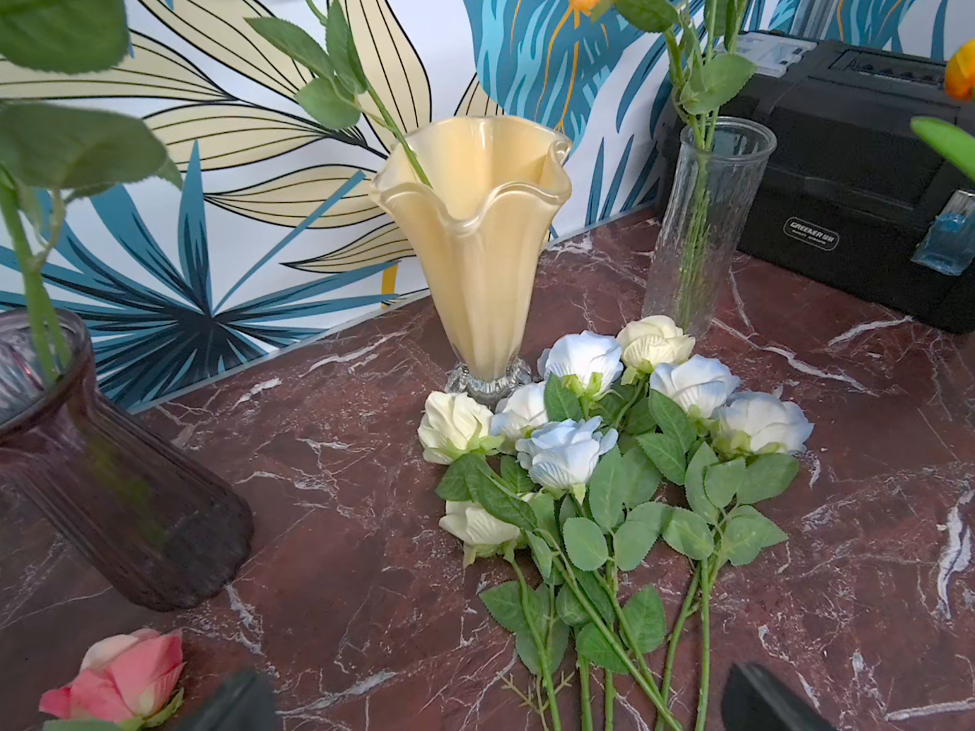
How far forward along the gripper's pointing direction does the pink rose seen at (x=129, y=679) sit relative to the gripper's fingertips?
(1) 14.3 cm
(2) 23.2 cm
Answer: (1)
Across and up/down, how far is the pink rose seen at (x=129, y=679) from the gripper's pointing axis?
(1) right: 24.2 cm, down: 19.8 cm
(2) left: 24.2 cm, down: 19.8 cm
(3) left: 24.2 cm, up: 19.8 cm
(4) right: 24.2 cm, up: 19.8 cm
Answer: (2)
